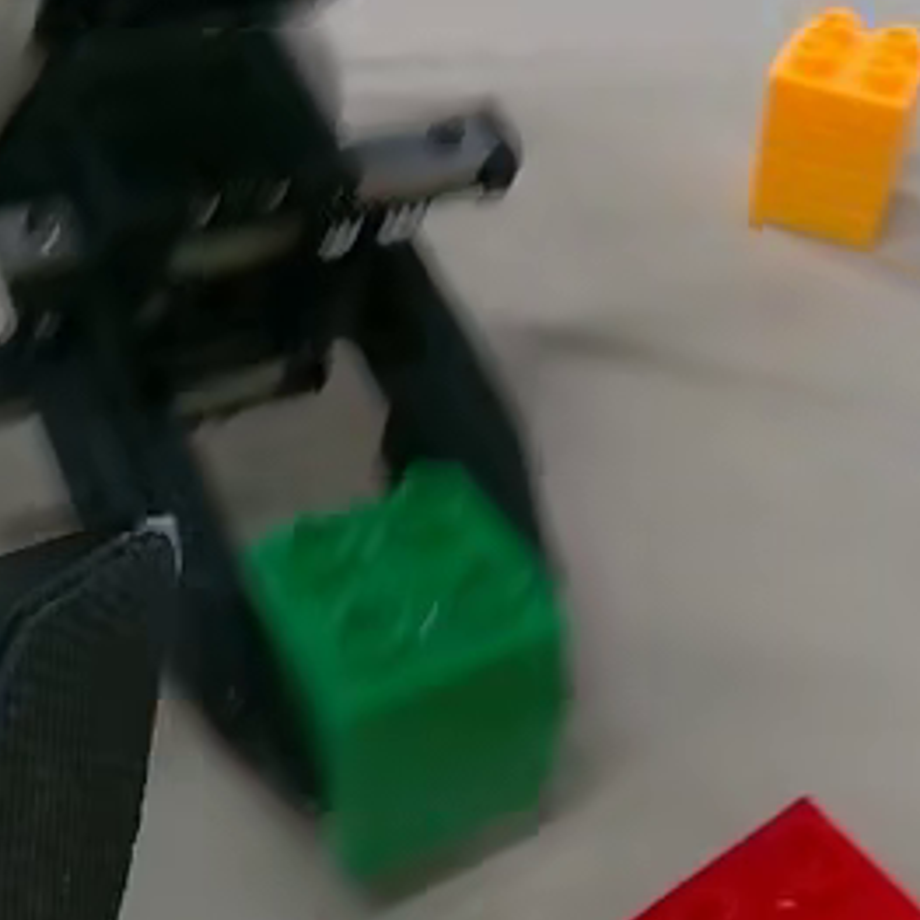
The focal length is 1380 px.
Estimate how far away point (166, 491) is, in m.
0.181
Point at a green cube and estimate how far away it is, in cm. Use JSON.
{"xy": [411, 613], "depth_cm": 17.2}
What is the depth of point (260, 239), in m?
0.190
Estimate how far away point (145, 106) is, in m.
0.177
